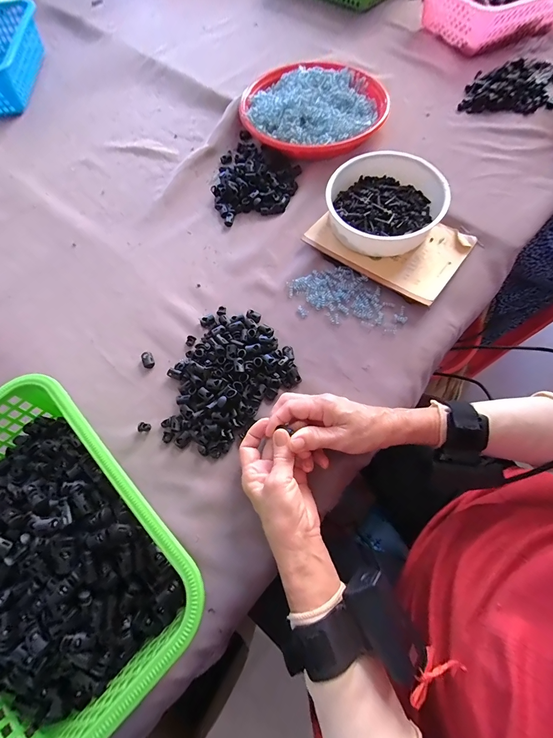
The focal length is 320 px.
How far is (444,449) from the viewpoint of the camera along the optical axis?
331 millimetres

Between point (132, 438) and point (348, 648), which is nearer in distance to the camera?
point (348, 648)

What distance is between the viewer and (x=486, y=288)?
0.436 metres

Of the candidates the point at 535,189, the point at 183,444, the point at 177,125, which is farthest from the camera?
the point at 177,125

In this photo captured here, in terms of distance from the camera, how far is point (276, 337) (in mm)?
423

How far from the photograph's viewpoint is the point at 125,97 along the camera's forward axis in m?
0.646

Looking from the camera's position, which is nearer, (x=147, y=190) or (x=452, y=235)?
(x=452, y=235)

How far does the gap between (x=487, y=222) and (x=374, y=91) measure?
12.97 inches

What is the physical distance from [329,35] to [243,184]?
19.62 inches

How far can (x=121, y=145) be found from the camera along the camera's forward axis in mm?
593

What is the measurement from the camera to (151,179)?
0.559 m

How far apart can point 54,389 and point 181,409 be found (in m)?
0.130

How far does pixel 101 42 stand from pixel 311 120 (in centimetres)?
61.9

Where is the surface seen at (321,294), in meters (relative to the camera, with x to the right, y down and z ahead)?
(0.063, -0.104, 0.442)

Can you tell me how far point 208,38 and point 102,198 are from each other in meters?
0.493

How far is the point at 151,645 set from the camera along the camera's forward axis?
26.5 centimetres

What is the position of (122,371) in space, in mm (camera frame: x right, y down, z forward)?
(-202, 4, 414)

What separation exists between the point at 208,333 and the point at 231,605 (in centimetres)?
30.5

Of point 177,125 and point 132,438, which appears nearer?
point 132,438

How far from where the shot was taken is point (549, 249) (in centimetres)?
61.2

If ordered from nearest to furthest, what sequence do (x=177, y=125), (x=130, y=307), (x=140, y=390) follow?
1. (x=140, y=390)
2. (x=130, y=307)
3. (x=177, y=125)

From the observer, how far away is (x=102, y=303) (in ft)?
1.492

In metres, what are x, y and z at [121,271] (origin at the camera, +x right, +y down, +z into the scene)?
(-0.232, -0.146, 0.472)
